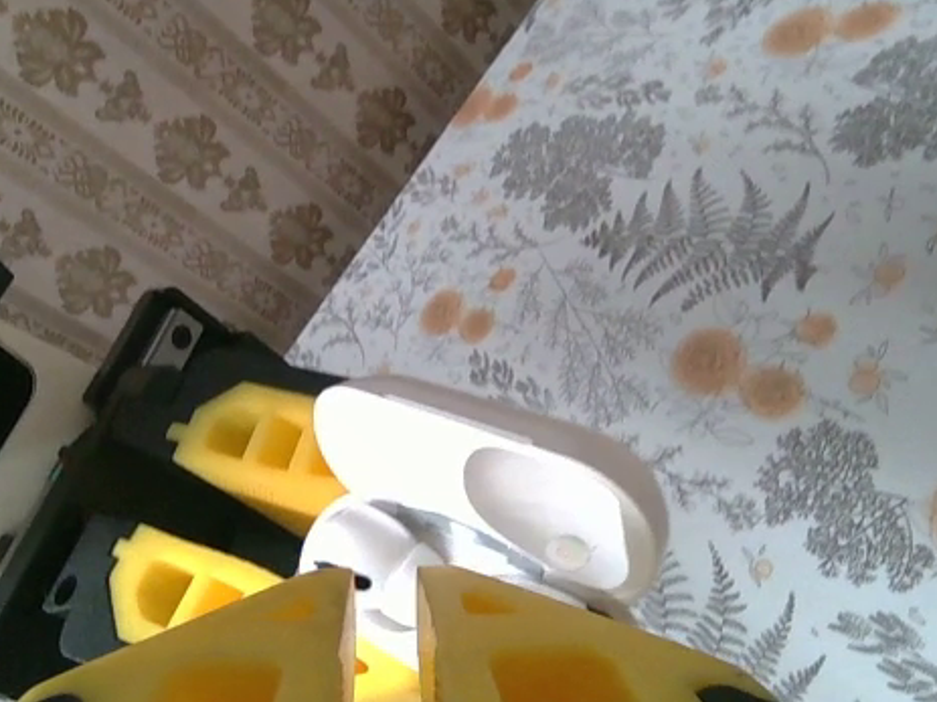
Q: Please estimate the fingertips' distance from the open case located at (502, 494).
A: Looks like 2.4 centimetres.
